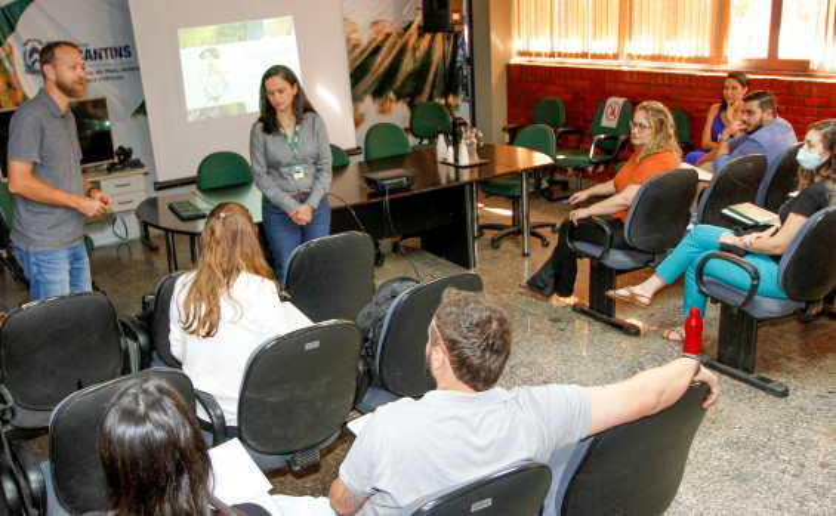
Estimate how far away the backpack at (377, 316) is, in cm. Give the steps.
Edge pixels: (409, 276), (362, 355)
Physical span: about 37.4 cm
Apparent span = sqrt((409 - 362)^2 + (355 - 276)^2) = 92 px
Focal length: about 770 px
Depth = focal length * physical span / apparent span = 770 * 37.4 / 92 = 313.0 cm
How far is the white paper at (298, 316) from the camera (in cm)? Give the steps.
Edge pixels: (288, 301), (295, 330)
Physical span: about 12.1 cm
Apparent span = sqrt((295 - 288)^2 + (330 - 301)^2) = 30 px
Depth = focal length * physical span / apparent span = 770 * 12.1 / 30 = 310.6 cm
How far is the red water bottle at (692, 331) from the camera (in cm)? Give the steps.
Edge pixels: (694, 308), (692, 355)
Physical span: about 22.7 cm
Apparent span = sqrt((694 - 692)^2 + (355 - 308)^2) = 47 px
Depth = focal length * physical span / apparent span = 770 * 22.7 / 47 = 371.9 cm
